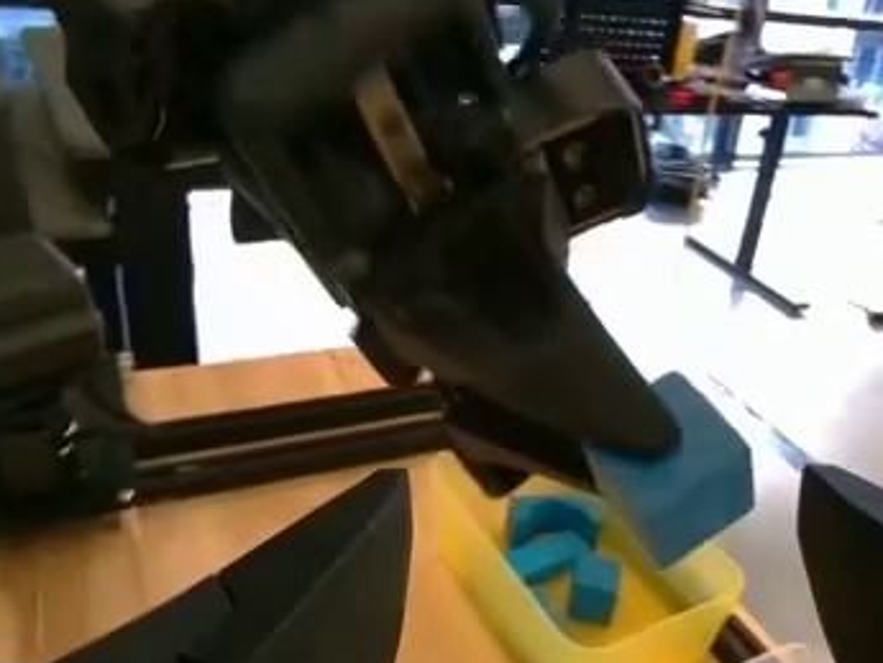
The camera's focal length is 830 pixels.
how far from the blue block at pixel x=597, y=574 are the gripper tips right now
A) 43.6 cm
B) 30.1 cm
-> A) 43.6 cm
